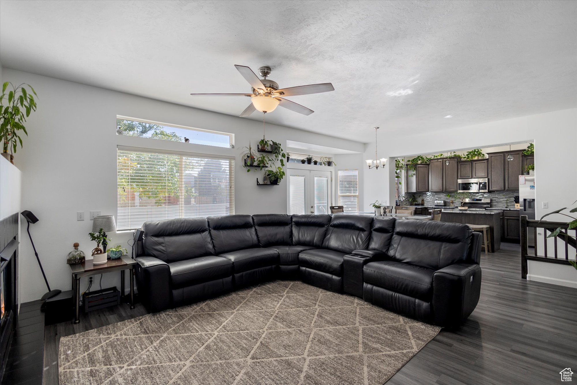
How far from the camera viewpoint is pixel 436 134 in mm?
6340

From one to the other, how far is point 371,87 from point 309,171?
3840 millimetres

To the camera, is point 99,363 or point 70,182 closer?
point 99,363

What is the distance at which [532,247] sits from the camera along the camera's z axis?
6.20 metres

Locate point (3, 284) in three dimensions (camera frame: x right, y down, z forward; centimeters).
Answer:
(-215, 69, 203)

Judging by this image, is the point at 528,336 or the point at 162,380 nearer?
the point at 162,380

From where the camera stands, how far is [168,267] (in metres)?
3.18

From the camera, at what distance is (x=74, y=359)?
222 centimetres

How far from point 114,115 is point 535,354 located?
5.24 meters

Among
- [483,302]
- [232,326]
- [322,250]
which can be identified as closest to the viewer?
[232,326]

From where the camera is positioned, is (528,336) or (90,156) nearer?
(528,336)

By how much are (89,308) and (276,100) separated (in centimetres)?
321

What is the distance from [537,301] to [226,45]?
182 inches

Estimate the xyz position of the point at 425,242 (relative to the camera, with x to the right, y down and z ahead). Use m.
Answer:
(1.73, 0.63, 3.41)

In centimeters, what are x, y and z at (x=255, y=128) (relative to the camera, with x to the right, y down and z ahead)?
(-66, -127, 536)

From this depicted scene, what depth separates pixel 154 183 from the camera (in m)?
4.12

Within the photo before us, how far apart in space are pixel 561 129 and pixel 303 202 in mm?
5201

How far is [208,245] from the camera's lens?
407 centimetres

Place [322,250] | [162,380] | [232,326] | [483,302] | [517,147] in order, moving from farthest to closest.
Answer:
1. [517,147]
2. [322,250]
3. [483,302]
4. [232,326]
5. [162,380]

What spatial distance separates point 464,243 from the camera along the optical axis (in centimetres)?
309

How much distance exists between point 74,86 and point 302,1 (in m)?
3.16

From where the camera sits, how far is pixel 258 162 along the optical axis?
526 cm

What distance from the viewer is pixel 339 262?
144 inches
